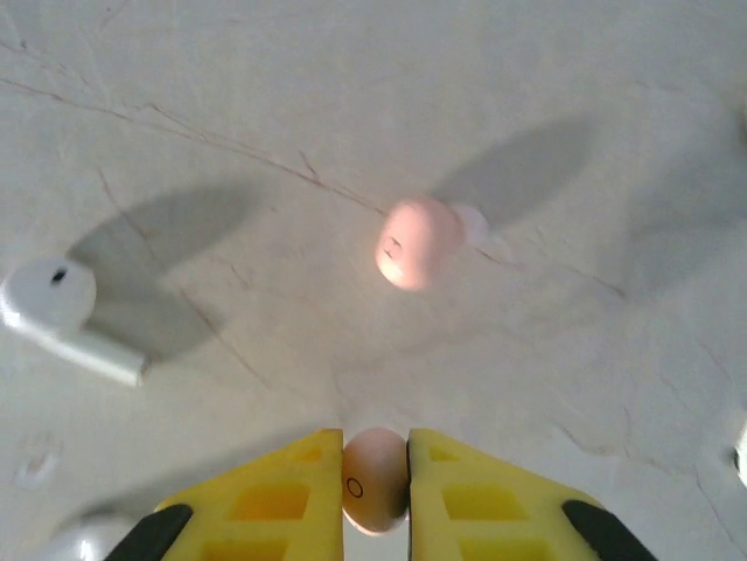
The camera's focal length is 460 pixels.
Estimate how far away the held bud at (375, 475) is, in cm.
8.7
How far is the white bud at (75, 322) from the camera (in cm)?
9.4
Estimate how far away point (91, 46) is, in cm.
8.8
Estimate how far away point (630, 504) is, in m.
0.160
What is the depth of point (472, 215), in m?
0.113
